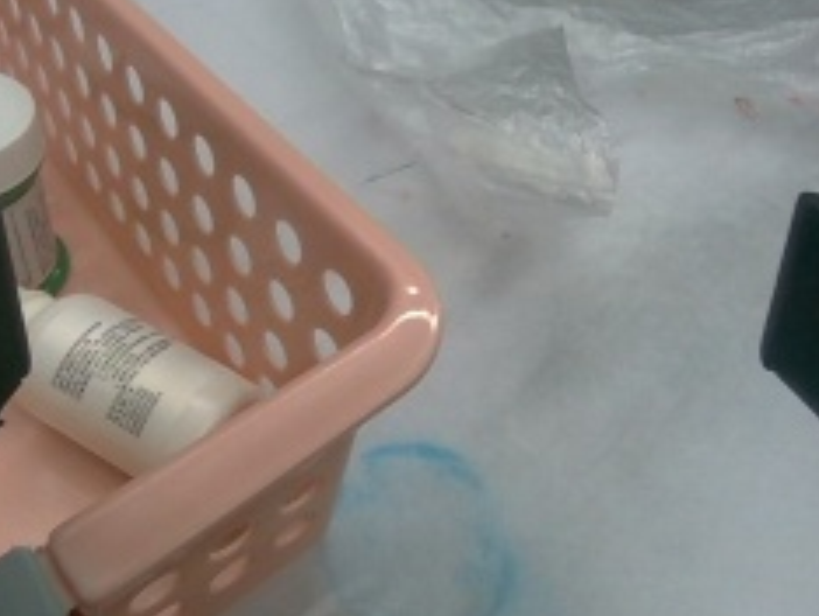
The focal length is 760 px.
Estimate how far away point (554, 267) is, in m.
0.241
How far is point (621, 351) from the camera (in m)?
0.220
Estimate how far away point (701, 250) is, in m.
0.255
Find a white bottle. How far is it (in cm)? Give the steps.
Position in the image: (124, 386)
Edge pixels: (83, 443), (147, 327)
Size in pixels = sqrt((147 - 83)^2 + (443 - 327)^2) = 132 px
Actual size: about 2.8 cm
Depth = focal length * actual size / size in pixels = 760 * 2.8 / 132 = 16.1 cm
